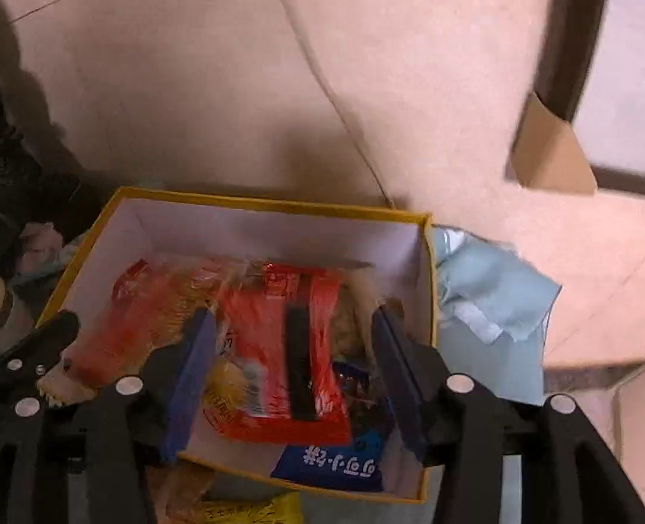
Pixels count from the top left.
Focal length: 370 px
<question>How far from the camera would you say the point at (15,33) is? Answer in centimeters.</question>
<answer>25.2</answer>
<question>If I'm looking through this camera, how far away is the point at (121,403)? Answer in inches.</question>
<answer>2.7</answer>
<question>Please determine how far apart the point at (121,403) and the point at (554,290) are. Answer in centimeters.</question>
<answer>43.3</answer>
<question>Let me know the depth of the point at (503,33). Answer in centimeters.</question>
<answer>23.0</answer>
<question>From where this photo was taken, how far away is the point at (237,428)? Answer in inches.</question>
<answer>10.6</answer>
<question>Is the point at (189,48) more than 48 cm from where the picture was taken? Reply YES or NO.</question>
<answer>NO.</answer>
